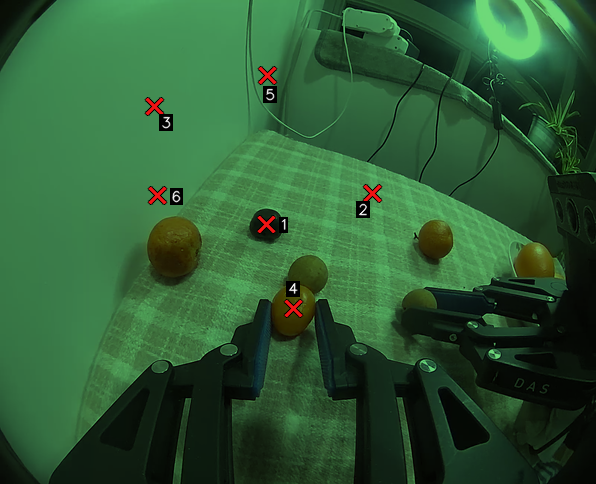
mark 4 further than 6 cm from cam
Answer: Yes.
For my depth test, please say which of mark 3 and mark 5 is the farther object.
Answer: Mark 5 is the farther one.
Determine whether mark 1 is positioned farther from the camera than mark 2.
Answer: No.
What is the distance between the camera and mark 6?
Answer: Approximately 14.0 cm.
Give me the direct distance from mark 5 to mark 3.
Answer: ~24.3 cm
